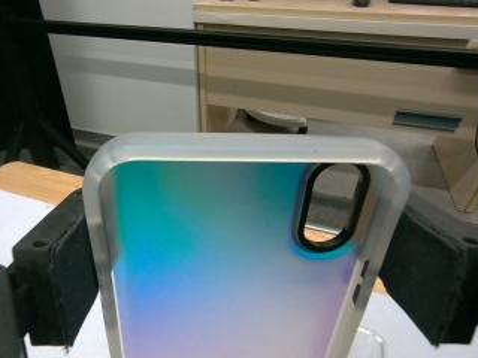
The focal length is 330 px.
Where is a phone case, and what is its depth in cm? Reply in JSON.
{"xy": [223, 288], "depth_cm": 8.4}
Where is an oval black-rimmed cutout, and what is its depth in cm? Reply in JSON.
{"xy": [312, 246], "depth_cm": 8.0}
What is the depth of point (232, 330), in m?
0.091
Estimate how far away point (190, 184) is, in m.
0.069
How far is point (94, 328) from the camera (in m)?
0.343
